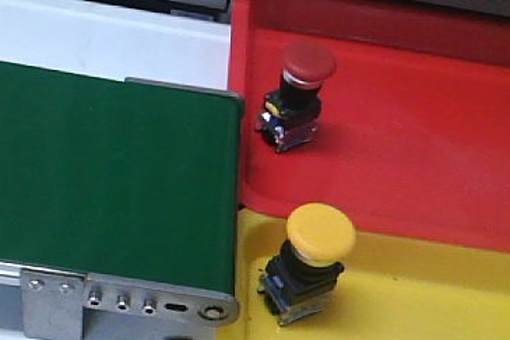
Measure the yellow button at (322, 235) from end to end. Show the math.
True size ≈ 3.6 cm
Opposite edges: (307, 204), (335, 261)
Size in the image = sqrt((335 - 307)^2 + (261 - 204)^2) = 64 px
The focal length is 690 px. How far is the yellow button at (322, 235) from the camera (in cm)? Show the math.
Distance from the camera = focal length * true size / size in the image = 690 * 3.6 / 64 = 38.8 cm
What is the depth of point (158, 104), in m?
0.433
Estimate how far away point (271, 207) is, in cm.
44.1
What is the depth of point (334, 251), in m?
0.365
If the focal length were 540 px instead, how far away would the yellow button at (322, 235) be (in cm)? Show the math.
Distance from the camera = focal length * true size / size in the image = 540 * 3.6 / 64 = 30.4 cm
